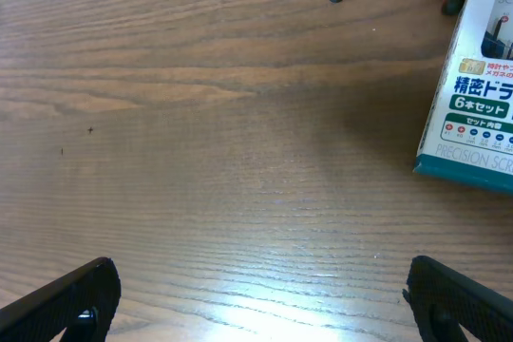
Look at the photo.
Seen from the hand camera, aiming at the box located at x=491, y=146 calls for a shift up.
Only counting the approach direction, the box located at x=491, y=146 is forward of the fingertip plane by 0.090 meters.
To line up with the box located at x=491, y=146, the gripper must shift right.
